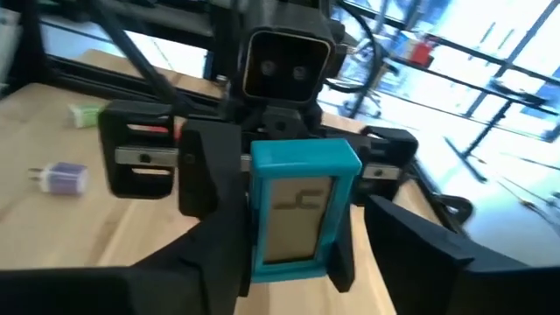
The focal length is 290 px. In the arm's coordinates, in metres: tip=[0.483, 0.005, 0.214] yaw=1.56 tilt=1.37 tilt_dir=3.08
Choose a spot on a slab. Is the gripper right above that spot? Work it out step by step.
Slab: pixel (301, 210)
Spot straight below the gripper: below the picture
Gap right in the picture: about -0.007 m
Gap up in the picture: about -0.008 m (as if seen from straight overhead; perspective puts the point's pixel above the landing spot)
Picture right, in the arm's axes = (cos(yaw), sin(yaw)) = (cos(1.56), sin(1.56)) = (0.011, 1.000)
Picture up, in the arm's axes = (-sin(yaw), cos(yaw)) = (-1.000, 0.011)
Move = gap right * picture right + gap up * picture up = -0.007 * (0.011, 1.000) + (-0.008) * (-1.000, 0.011) = (0.008, -0.007) m
New position = tip + move = (0.483, 0.005) + (0.008, -0.007) = (0.491, -0.002) m
Distance to move = sqrt(0.008^2 + (-0.007)^2) = 0.011 m
Lined up (within 0.02 m)? 0.011 < 0.02, so yes
